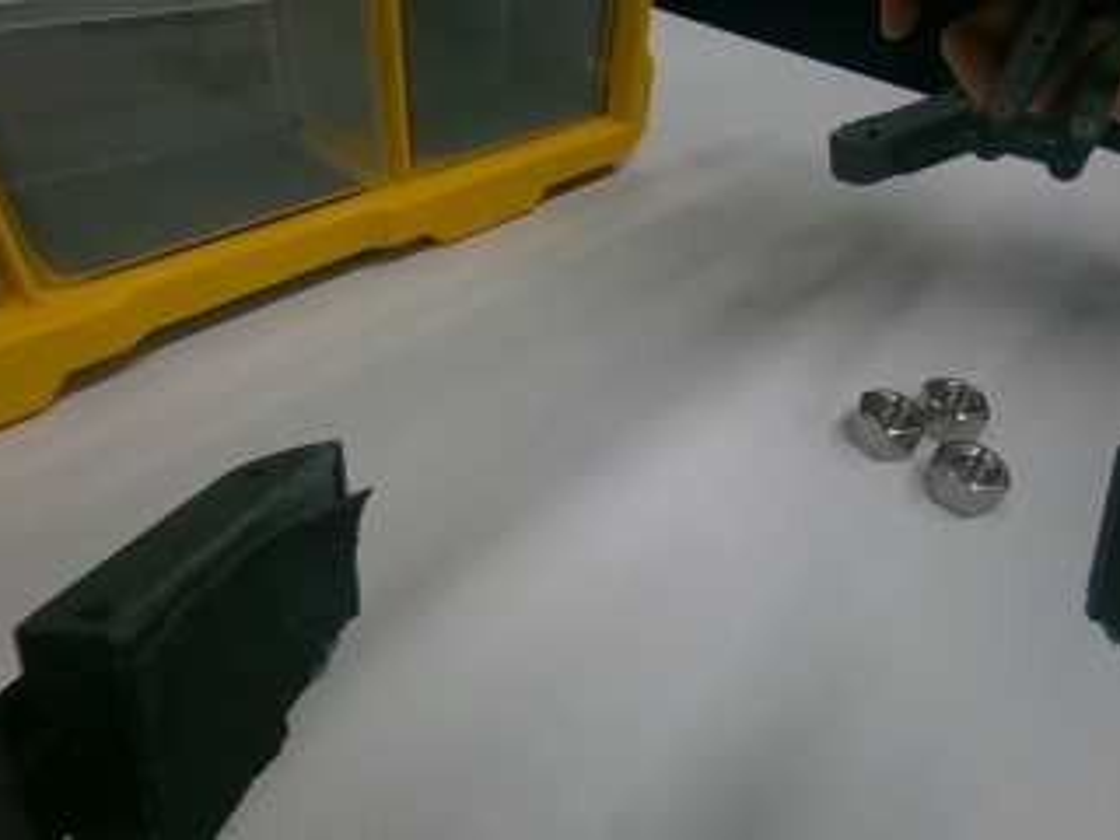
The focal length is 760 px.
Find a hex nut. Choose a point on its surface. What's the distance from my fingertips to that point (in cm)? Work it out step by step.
Where the fingertips would meet: pixel (718, 470), depth ~ 11.4 cm
Hex nut: pixel (957, 407), depth ~ 24.4 cm
Forward = object depth - fingertip depth = 24.4 - 11.4 = 13.0 cm
Right of the fingertips ~ 8.8 cm
Down from the fingertips ~ -1.2 cm
Straight-line distance = sqrt(forward**2 + right**2 + down**2) = sqrt(13.0**2 + 8.8**2 + (-1.2)**2) = 15.7 cm
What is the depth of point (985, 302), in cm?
32.9
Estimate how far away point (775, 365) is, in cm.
27.2
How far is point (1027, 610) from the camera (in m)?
0.205
